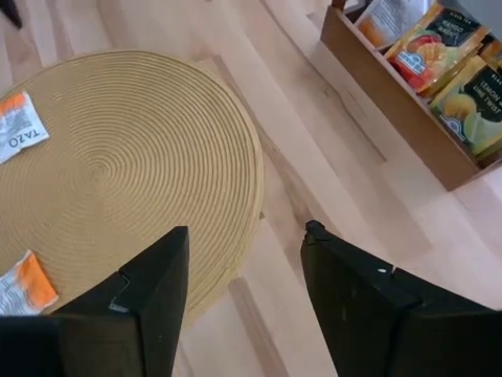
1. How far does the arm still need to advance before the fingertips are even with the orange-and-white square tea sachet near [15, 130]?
Approx. 29.9 centimeters
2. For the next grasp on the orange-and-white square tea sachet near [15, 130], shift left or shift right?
Left
